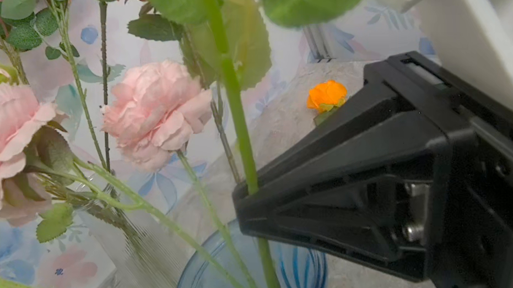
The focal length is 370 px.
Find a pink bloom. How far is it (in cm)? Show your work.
Position in the image: (158, 110)
Endpoints: (122, 80), (186, 142)
Size in pixels = √((186 - 122)² + (142 - 80)²) = 89 px
Real size ≈ 5.6 cm
Depth = focal length × real size / size in pixels = 370 × 5.6 / 89 = 23.3 cm
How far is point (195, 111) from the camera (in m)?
0.243
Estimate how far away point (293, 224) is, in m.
0.157
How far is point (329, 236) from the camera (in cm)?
15.4
